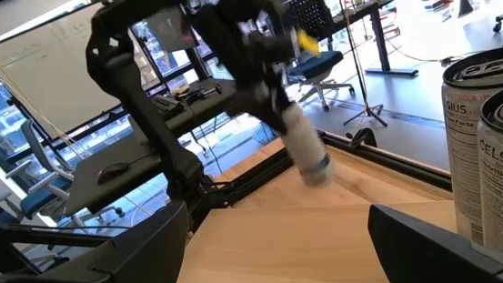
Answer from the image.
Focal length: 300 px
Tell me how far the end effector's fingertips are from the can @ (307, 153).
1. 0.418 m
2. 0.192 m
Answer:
1
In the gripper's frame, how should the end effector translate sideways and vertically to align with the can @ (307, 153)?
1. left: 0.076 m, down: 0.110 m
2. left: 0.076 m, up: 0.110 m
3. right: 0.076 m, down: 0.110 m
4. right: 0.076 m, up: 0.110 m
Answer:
3
